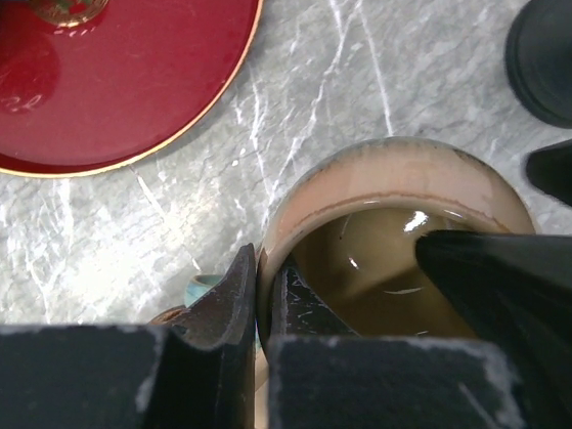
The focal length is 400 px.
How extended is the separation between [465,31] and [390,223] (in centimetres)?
23.3

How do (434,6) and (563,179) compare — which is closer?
(563,179)

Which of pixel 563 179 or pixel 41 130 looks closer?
pixel 563 179

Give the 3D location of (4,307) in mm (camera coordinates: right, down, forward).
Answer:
(-218, 72, 310)

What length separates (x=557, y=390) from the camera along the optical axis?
8.8cm

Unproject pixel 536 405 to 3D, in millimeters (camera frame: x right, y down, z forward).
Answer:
(62, 47, 97)

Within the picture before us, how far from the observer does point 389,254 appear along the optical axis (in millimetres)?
172

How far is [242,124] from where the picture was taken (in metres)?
0.31

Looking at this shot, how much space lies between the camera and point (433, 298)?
0.17 meters

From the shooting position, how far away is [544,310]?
3.24 inches

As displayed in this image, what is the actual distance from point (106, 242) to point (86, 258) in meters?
0.02

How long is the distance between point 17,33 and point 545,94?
0.41 meters

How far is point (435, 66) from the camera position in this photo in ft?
1.04

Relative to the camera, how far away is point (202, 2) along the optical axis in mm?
303

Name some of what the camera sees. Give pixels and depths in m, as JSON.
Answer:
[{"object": "red plate", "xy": [117, 67], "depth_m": 0.302}]

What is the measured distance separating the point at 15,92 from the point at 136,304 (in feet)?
0.61

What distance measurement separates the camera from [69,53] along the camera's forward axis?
30.1 cm

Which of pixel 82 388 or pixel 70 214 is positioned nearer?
pixel 82 388
